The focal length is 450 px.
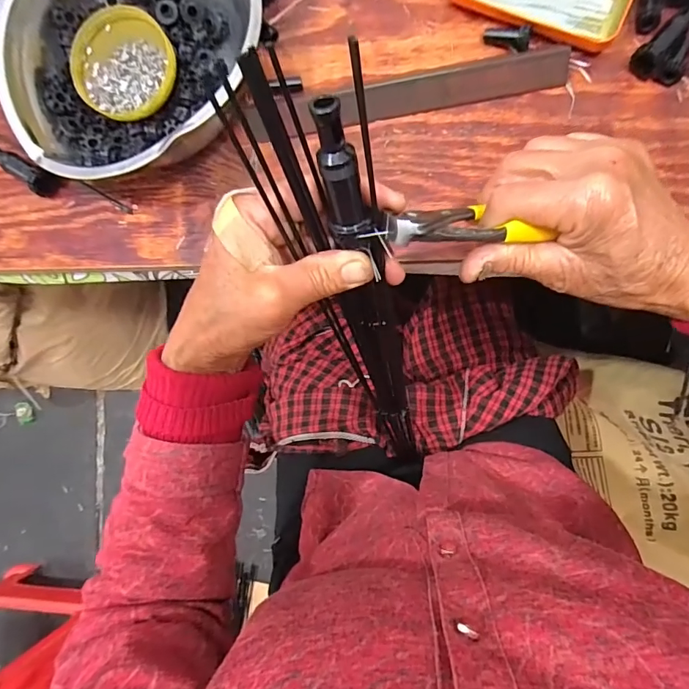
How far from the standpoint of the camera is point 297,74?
413mm

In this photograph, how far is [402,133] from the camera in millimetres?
400

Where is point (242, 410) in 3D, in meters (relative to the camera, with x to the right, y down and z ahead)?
(-0.066, 0.045, 0.301)

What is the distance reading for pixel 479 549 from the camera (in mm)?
269

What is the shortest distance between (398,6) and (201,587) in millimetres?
489

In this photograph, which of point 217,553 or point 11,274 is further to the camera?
point 11,274

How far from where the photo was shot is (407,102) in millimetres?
397

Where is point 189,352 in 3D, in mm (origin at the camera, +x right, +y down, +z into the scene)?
(-87, 6, 263)

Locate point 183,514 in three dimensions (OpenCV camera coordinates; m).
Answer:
(-0.103, 0.110, 0.291)

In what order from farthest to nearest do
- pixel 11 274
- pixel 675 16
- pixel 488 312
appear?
pixel 488 312
pixel 11 274
pixel 675 16

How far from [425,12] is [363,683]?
49.0 cm

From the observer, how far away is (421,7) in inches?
16.18

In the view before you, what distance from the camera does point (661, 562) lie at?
0.709 metres

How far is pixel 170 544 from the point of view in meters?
0.284

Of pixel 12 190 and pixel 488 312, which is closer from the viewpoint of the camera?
pixel 12 190

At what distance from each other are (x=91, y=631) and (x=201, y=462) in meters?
0.114

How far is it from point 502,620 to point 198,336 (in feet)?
0.694

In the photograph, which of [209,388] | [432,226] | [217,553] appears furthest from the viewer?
[217,553]

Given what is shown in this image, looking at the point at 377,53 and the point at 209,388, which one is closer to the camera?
the point at 209,388

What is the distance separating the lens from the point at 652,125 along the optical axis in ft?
1.220

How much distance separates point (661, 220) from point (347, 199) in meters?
0.159

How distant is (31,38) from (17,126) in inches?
3.06

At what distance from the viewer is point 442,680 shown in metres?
0.169
